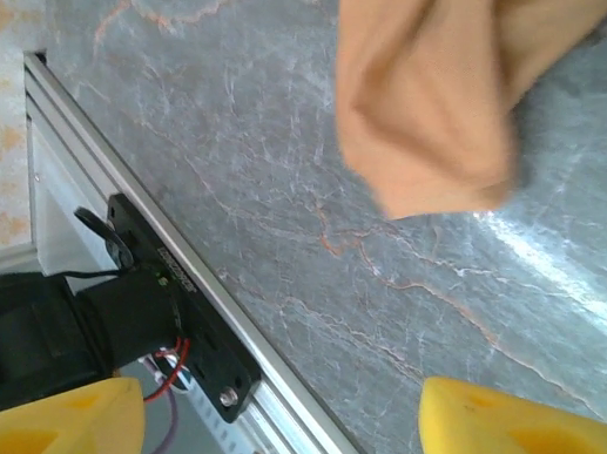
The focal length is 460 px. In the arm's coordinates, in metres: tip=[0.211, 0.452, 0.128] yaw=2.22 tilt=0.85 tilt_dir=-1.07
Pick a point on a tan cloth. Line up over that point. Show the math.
Tan cloth: pixel (451, 31)
Where the gripper would land: (508, 258)
Offset right in the picture ~ -0.024 m
Offset up in the picture ~ 0.075 m
Picture right, in the arm's axes = (cos(yaw), sin(yaw)) = (cos(2.22), sin(2.22)) = (-0.605, 0.797)
Picture up, in the arm's axes = (-sin(yaw), cos(yaw)) = (-0.797, -0.605)
Move = offset right * picture right + offset up * picture up = -0.024 * (-0.605, 0.797) + 0.075 * (-0.797, -0.605) = (-0.045, -0.065) m
Target = tip + move = (0.211, 0.452) + (-0.045, -0.065) = (0.166, 0.387) m
Length of the move = sqrt((-0.045)**2 + (-0.065)**2) = 0.079 m
Lined up to begin with (within 0.02 m)? 0.079 >= 0.02, so no
